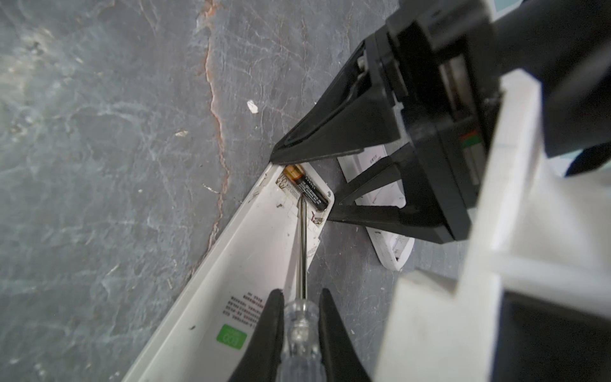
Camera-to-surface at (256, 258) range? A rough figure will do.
5 inches, roughly.
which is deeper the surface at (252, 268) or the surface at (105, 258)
The surface at (252, 268) is deeper.
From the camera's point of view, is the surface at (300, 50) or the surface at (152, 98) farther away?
The surface at (300, 50) is the more distant one.
